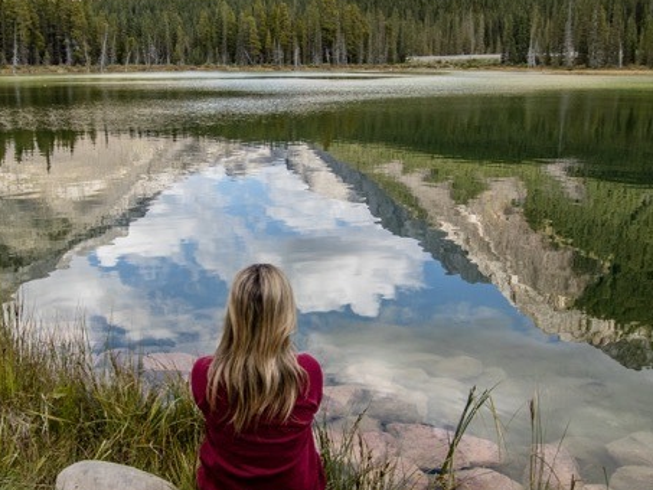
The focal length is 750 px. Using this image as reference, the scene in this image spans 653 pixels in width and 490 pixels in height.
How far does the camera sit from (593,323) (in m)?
12.1

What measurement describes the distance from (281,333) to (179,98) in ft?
187

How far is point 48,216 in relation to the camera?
17.6 meters

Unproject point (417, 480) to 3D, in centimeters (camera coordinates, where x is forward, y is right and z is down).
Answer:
(687, 78, 210)

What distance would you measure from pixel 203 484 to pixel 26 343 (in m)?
3.77

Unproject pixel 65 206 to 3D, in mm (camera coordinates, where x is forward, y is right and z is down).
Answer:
(18636, -6733, -994)

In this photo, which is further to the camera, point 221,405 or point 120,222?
point 120,222

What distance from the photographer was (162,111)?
151 feet

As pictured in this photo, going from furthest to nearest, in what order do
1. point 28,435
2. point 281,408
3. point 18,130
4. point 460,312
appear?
1. point 18,130
2. point 460,312
3. point 28,435
4. point 281,408

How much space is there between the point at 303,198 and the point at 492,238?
5.87 m

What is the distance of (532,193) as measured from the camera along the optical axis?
21647 millimetres

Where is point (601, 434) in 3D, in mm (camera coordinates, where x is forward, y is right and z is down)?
(8828, 3052, 2117)

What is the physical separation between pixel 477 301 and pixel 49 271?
25.1 ft

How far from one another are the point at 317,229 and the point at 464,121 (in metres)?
26.8

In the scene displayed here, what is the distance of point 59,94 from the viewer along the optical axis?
212 ft

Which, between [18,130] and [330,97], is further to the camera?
[330,97]

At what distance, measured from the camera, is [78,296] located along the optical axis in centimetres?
1209

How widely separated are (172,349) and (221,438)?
5.14 m

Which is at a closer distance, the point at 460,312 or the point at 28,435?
the point at 28,435

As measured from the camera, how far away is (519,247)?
15.8m

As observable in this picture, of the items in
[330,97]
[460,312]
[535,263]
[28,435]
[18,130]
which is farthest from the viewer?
[330,97]

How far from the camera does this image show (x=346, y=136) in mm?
34291

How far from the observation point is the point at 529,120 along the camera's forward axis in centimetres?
4301
